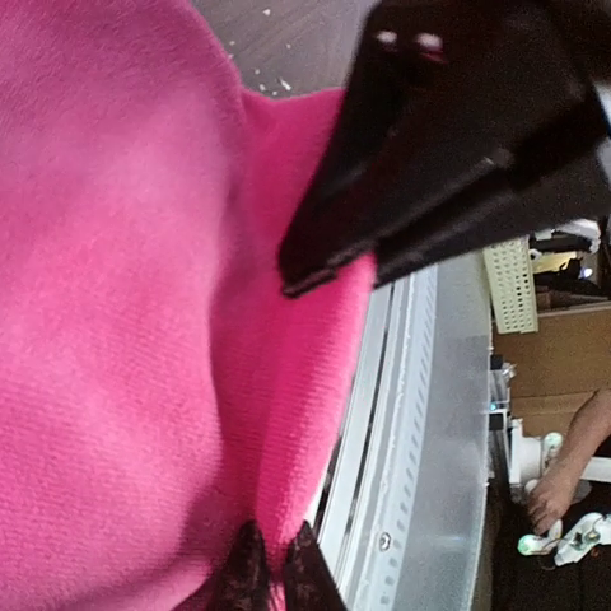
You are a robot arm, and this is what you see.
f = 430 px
Fingertips to the pink cloth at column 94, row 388, what's the distance? Tell me briefly.
Answer: About 56 mm straight-line.
